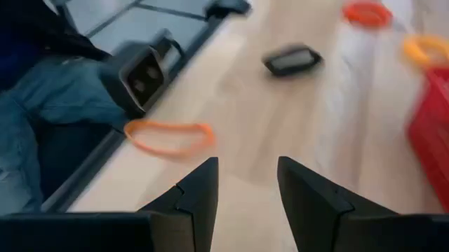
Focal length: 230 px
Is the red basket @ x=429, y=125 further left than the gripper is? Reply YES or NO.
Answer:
NO.
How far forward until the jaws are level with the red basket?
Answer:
4.3 centimeters from the fingertips.
